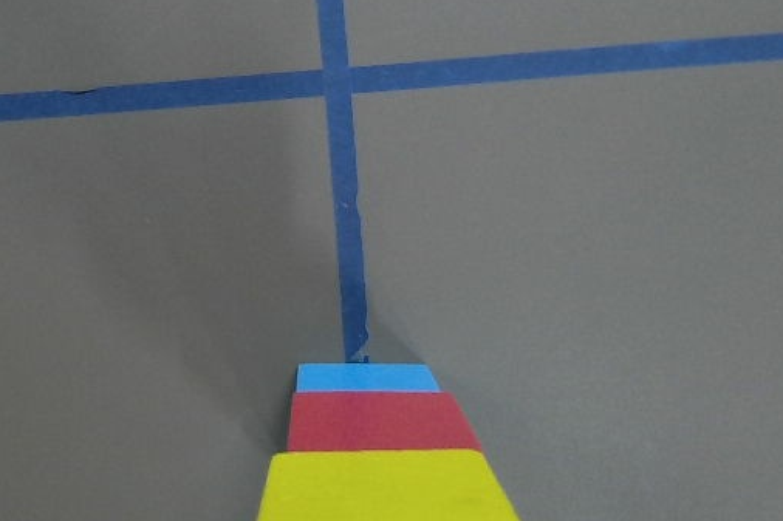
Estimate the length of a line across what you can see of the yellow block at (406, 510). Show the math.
Physical size ≈ 5.1 cm
Edges: (260, 510), (514, 510)
Apparent size = 514 - 260 = 254 px
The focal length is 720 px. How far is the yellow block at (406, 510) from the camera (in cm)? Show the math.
Depth = focal length × physical size / apparent size = 720 × 5.1 / 254 = 14.5 cm
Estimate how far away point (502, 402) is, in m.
0.280
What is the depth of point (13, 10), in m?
0.265
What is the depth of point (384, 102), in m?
0.270
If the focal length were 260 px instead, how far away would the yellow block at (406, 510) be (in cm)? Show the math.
Depth = focal length × physical size / apparent size = 260 × 5.1 / 254 = 5.2 cm
